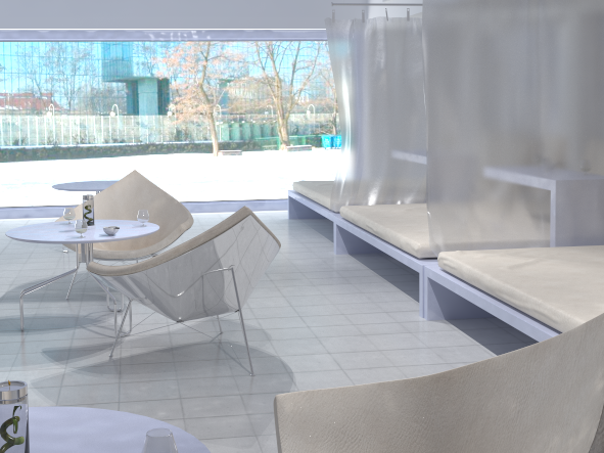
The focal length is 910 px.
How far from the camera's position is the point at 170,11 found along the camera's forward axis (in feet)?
31.2

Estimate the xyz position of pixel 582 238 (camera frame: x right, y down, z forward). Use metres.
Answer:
(1.60, 0.07, 5.25)

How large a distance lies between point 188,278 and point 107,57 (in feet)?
25.3

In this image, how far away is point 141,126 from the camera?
11.3 meters

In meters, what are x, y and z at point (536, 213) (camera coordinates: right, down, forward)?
(1.32, -0.08, 5.19)

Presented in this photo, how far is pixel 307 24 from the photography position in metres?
9.79

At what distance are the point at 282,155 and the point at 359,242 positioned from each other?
466 centimetres

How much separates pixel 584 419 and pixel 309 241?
6042mm

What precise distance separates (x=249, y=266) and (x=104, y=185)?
3.60m

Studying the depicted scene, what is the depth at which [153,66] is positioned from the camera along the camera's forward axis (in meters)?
11.3

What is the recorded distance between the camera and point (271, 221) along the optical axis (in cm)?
923

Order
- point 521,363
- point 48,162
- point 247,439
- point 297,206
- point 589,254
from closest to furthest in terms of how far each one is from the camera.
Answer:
point 521,363
point 247,439
point 589,254
point 297,206
point 48,162

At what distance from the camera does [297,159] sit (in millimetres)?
11779

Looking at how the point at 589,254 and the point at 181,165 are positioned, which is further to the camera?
the point at 181,165

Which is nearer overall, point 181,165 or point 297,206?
point 297,206

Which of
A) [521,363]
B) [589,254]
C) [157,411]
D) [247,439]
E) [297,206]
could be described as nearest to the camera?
[521,363]

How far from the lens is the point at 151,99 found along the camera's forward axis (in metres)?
11.3

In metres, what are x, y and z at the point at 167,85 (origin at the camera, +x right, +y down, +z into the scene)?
(-1.71, -1.78, 11.34)

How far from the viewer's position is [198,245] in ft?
13.0

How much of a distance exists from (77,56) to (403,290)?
674cm

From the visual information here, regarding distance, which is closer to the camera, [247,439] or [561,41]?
[247,439]

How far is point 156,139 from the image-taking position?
1141 centimetres

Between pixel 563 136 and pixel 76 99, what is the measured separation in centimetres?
746
